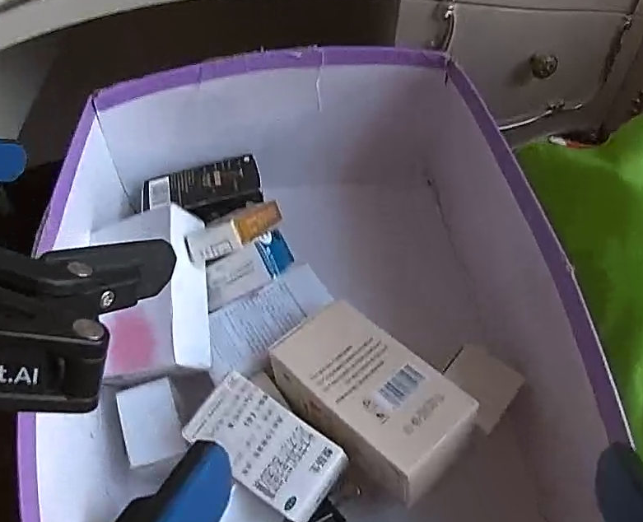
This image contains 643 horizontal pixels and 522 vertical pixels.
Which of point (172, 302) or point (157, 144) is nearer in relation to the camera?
point (172, 302)

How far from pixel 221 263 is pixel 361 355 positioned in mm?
97

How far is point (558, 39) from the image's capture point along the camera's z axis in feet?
1.35

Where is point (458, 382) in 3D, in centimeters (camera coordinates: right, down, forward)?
(7.2, 6.5, 25.6)

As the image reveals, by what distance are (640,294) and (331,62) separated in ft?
0.76

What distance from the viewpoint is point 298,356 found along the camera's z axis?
0.816ft

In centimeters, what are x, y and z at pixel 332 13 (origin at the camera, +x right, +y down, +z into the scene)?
(0.2, -21.9, 41.2)

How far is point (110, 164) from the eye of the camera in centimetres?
33.1

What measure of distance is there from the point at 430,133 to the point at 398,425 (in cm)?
21.6

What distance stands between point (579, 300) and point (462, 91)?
15.8 cm

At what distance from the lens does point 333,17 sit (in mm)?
416

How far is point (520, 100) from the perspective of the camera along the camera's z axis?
465mm

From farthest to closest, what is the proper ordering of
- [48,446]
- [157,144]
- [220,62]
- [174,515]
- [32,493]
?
[157,144], [220,62], [48,446], [32,493], [174,515]

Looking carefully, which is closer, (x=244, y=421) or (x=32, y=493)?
(x=32, y=493)

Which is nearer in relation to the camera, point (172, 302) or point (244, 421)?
point (244, 421)

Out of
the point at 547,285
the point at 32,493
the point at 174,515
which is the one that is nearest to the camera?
the point at 174,515

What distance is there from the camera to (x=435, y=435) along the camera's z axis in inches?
8.19

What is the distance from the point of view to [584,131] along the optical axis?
530mm

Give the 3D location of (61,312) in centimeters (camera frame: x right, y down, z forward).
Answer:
(-6.1, 1.0, 10.6)

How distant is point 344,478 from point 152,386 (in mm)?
115

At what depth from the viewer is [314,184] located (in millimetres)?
388

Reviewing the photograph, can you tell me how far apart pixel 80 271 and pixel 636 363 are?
8.07 inches

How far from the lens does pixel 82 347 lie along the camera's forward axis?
0.10 m
